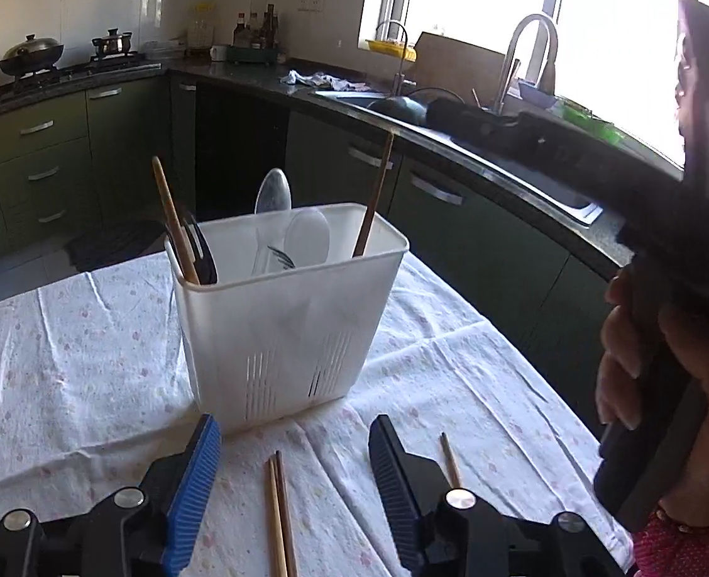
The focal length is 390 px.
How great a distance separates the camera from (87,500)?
7.87 inches

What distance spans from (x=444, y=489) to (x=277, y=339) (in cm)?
16.5

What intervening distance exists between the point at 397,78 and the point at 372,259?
1.207 metres

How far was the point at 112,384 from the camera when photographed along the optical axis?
0.285 metres

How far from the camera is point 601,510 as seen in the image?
28.5 cm

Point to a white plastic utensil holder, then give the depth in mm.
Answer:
(290, 321), 227 mm

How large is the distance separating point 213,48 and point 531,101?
147.3cm

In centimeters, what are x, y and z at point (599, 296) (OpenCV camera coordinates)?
(44.1, 0.2, 59.3)

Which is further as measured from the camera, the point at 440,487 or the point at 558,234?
the point at 558,234

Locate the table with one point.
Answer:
(58,358)

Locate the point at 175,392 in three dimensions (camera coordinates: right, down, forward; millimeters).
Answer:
(-152, 88, 296)

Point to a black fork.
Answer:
(196, 245)

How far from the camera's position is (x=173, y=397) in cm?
29.2

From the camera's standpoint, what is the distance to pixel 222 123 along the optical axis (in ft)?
4.147

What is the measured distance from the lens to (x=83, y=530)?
0.056 meters

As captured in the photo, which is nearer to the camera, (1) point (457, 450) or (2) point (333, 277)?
(2) point (333, 277)

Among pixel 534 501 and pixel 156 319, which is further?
pixel 156 319

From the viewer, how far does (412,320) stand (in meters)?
0.442

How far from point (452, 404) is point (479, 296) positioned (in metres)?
0.476

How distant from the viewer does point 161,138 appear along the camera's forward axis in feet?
5.193
